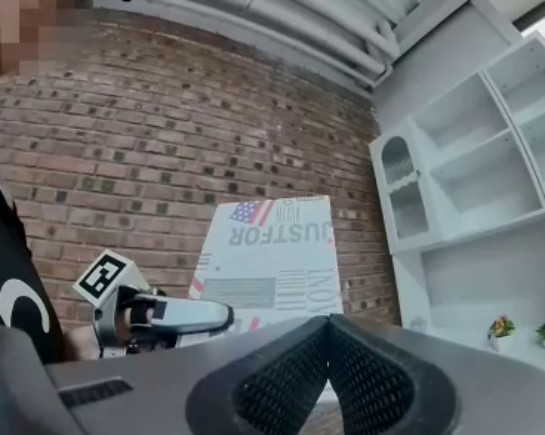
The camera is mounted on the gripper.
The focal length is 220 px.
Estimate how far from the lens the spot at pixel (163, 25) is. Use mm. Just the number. 1020
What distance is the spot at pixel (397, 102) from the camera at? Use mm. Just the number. 1349
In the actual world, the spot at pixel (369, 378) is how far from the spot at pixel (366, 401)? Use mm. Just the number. 12
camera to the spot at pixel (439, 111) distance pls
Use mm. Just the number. 821
